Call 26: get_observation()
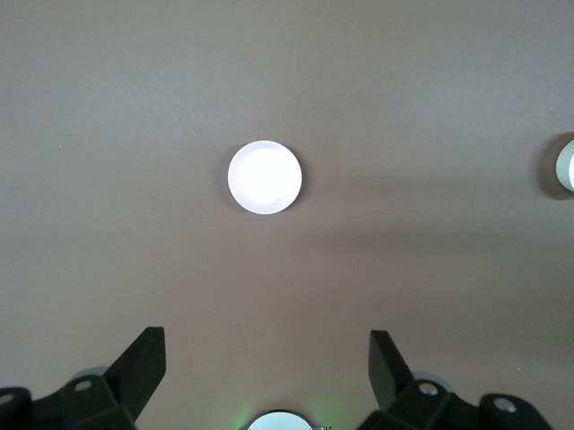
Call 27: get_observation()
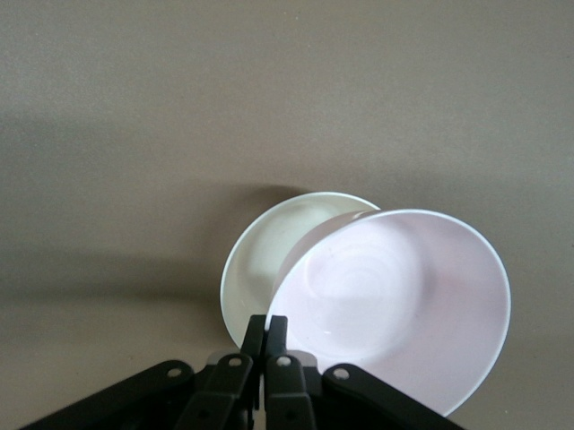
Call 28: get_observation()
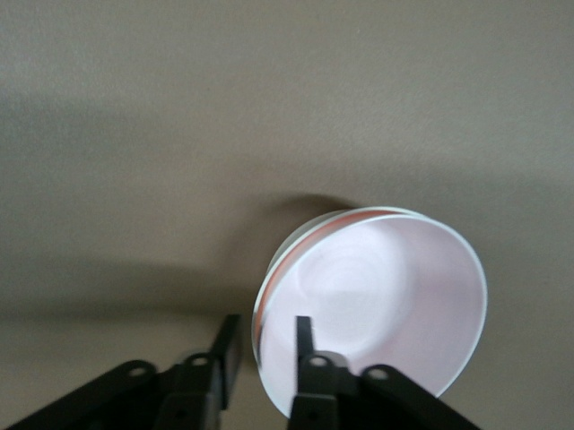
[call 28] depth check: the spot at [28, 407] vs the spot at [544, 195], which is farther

the spot at [544, 195]

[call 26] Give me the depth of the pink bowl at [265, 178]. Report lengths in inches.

23.5 inches

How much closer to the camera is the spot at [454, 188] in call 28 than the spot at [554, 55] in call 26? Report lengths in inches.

14.1 inches

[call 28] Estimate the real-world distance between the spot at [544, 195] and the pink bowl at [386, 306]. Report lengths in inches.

5.1 inches

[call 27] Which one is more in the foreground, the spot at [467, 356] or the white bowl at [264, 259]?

the spot at [467, 356]

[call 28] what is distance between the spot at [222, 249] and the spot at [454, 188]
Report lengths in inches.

5.6 inches

